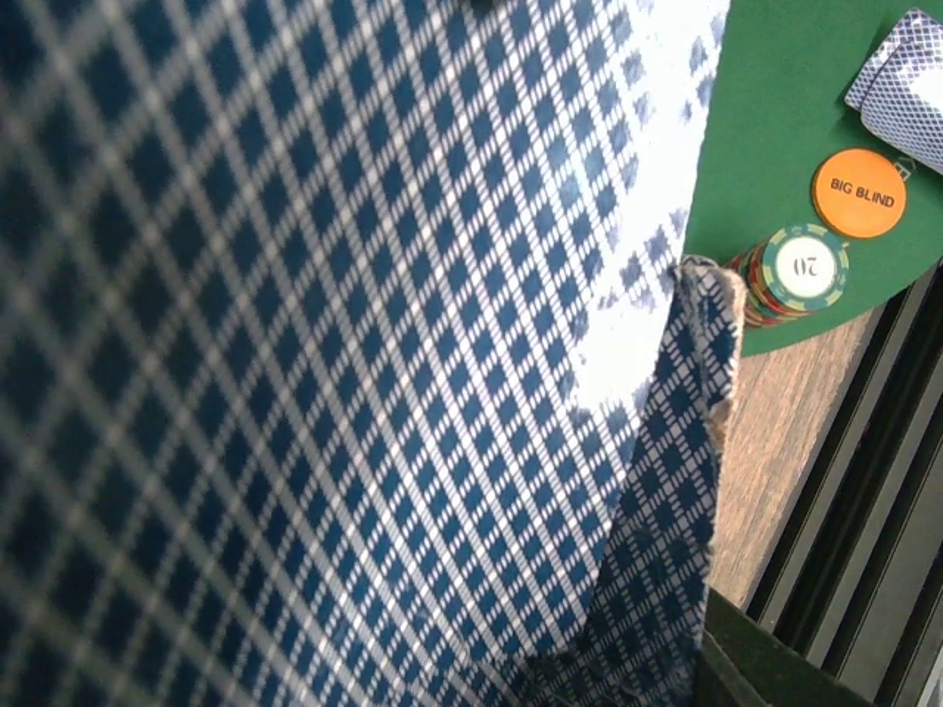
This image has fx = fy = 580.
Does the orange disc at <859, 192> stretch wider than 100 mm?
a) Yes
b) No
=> b)
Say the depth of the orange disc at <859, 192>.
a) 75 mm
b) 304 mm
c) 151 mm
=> b)
